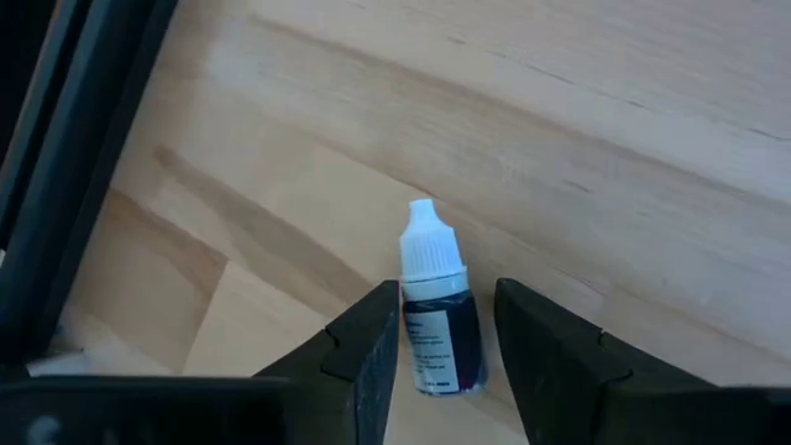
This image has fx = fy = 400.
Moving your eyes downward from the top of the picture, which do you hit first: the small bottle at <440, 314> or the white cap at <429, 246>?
the white cap
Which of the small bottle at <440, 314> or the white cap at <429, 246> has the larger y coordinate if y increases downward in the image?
the small bottle
